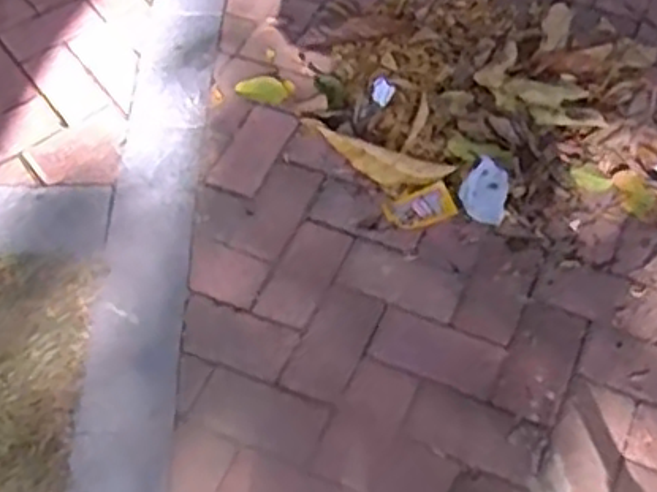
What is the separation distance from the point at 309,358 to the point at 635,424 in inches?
19.23

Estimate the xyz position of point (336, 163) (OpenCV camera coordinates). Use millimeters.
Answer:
(14, -146, 1585)

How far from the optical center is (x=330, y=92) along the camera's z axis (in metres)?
1.669

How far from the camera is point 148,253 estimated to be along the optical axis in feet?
5.027

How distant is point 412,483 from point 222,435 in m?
0.285

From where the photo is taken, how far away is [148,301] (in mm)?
1467

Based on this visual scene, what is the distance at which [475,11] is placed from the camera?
5.869 feet

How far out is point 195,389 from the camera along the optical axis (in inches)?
54.11

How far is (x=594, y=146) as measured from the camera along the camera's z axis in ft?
5.084

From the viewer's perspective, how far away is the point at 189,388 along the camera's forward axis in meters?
1.377

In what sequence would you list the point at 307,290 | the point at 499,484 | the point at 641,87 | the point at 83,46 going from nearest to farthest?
the point at 499,484
the point at 307,290
the point at 641,87
the point at 83,46

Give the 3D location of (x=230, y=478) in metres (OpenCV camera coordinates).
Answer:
(-0.141, 0.332, 1.295)

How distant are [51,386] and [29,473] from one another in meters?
0.137

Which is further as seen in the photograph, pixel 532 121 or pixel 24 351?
pixel 532 121

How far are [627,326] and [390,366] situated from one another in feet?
1.226

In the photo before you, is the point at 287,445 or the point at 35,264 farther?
the point at 35,264

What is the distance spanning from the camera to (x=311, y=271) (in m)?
1.475

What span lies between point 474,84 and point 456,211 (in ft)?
0.884

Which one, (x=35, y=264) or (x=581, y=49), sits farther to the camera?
(x=581, y=49)

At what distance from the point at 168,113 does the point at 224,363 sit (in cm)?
54.1

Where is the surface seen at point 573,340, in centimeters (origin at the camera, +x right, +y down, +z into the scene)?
(37.6, 14.5, 138.6)

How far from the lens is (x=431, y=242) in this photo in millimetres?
1501

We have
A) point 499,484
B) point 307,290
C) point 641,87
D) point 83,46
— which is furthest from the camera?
point 83,46
